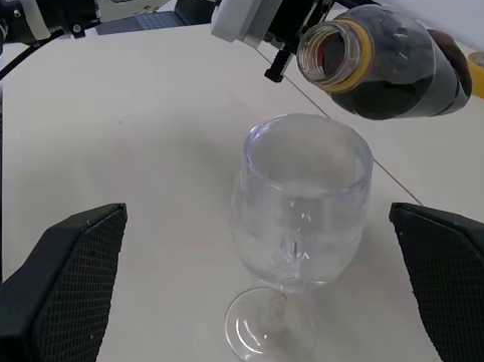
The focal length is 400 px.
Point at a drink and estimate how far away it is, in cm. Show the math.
Location: (403, 77)
Opposite edges: (361, 116), (410, 18)
Size in the image = √((410 - 361)² + (116 - 18)²) = 110 px
Physical size ≈ 5.1 cm
Depth = focal length · physical size / size in the image = 400 · 5.1 / 110 = 18.5 cm
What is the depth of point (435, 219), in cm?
8.5
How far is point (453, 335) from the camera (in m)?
0.08
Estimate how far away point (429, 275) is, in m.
0.09
